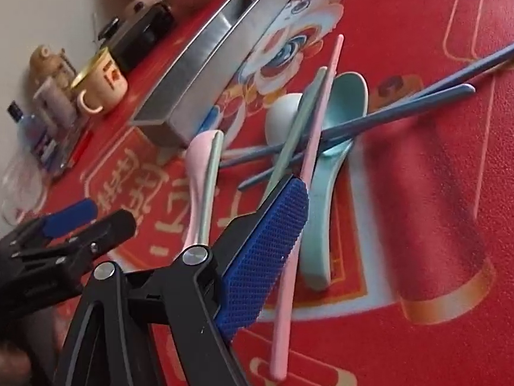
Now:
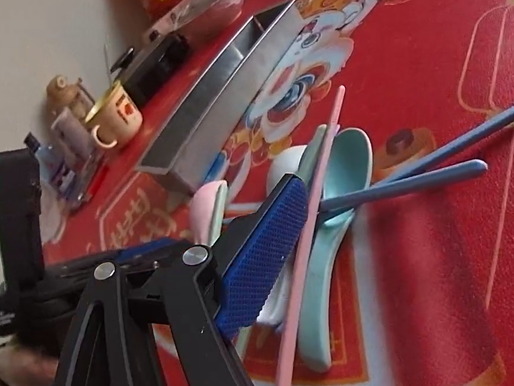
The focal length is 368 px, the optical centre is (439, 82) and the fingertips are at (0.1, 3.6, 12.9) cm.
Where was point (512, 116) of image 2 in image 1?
[491, 62]
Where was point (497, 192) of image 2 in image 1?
[480, 123]
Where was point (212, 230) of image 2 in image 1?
[208, 176]
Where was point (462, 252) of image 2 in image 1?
[450, 172]
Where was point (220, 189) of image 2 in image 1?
[216, 137]
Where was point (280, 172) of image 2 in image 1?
[279, 114]
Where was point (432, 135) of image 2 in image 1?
[421, 79]
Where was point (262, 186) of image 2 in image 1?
[259, 131]
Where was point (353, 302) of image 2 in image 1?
[351, 224]
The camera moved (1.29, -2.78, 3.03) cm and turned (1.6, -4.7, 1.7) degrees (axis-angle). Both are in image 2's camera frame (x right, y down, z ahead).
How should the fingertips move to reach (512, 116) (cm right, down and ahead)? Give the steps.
In image 1: (491, 62)
Lens distortion: small
Without the rotation = (491, 62) rotated by (-1.6, 4.7, -1.7) degrees = (522, 70)
Shift in y = 70 - 116 = -46 px
Pixels from centre = 70 - 82 = -12 px
Depth = (focal length × move down - pixels from centre × move ahead) / shift = (368 × (-2.78) - (-12) × 3.03) / (-46) = (-1023.04 - (-36.36)) / (-46) = -986.68 / (-46) = 21.4 cm
Right of the camera = (x - centre x) × depth / focal length = (512 - 439) × 21.4 / 368 = 4.2 cm
Down from the camera = (y - centre y) × depth / focal length = (116 - 82) × 21.4 / 368 = 2.0 cm
From the fingertips = (right, down, depth) - fingertips = (4.2, 2.0, 21.4) - (0.1, 3.6, 12.9) = (4.1, -1.6, 8.5) cm
Between the fingers? no
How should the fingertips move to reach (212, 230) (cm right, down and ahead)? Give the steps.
In image 1: (208, 176)
Lens distortion: too large to triangulate
Depth ≈ 21.6 cm
Right of the camera ≈ -16.7 cm
Down from the camera ≈ 10.9 cm
From the fingertips = (right, down, depth) - fingertips = (-16.7, 10.9, 21.6) - (0.1, 3.6, 12.9) = (-16.8, 7.3, 8.7) cm
Between the fingers? no
